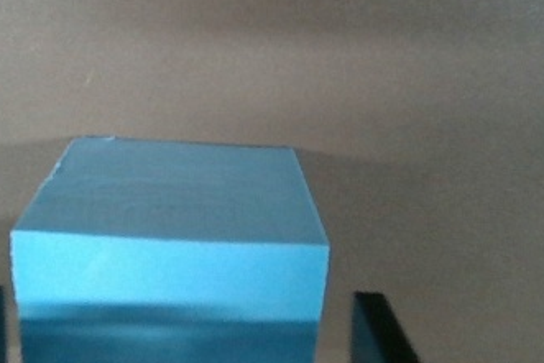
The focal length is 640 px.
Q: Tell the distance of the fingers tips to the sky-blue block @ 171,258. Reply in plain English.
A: roughly 2.4 inches
